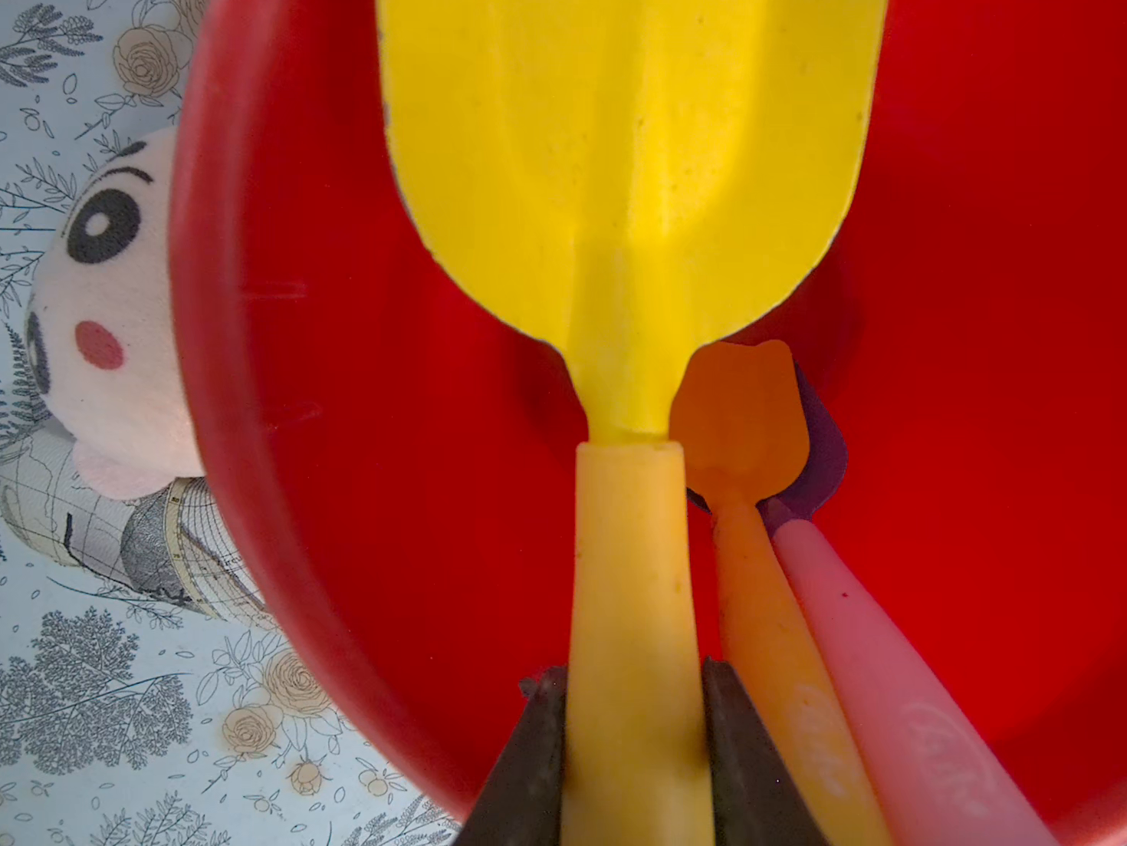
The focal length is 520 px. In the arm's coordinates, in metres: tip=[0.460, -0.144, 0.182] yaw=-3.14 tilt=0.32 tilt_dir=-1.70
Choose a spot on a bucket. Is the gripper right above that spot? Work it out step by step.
Bucket: pixel (1082, 288)
Going straight down, the gripper lands at: (616, 444)
Gap right in the image ≈ 0.123 m
Gap up in the image ≈ 0.069 m
Image right, in the arm's axes = (cos(yaw), sin(yaw)) = (cos(-3.14), sin(-3.14)) = (-1.000, -0.002)
Image up, in the arm's axes = (-sin(yaw), cos(yaw)) = (0.002, -1.000)
Move = gap right · image right + gap up · image up = 0.123 · (-1.000, -0.002) + 0.069 · (0.002, -1.000) = (-0.123, -0.069) m
New position = tip + move = (0.460, -0.144) + (-0.123, -0.069) = (0.337, -0.213) m
Length of the move = √((-0.123)² + (-0.069)²) = 0.141 m
Lined up (within 0.02 m)? 0.141 ≥ 0.02, so no
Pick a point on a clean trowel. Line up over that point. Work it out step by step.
Clean trowel: pixel (625, 130)
Going straight down, the gripper lands at: (616, 444)
Gap right in the image ≈ 0.000 m
Gap up in the image ≈ 0.093 m
Image right, in the arm's axes = (cos(yaw), sin(yaw)) = (cos(-3.14), sin(-3.14)) = (-1.000, -0.002)
Image up, in the arm's axes = (-sin(yaw), cos(yaw)) = (0.002, -1.000)
Move = gap right · image right + gap up · image up = 0.000 · (-1.000, -0.002) + 0.093 · (0.002, -1.000) = (0.000, -0.093) m
New position = tip + move = (0.460, -0.144) + (0.000, -0.093) = (0.460, -0.237) m
Length of the move = √(0.000² + (-0.093)²) = 0.093 m
Lined up before moving (within 0.02 m)? 0.093 ≥ 0.02, so no
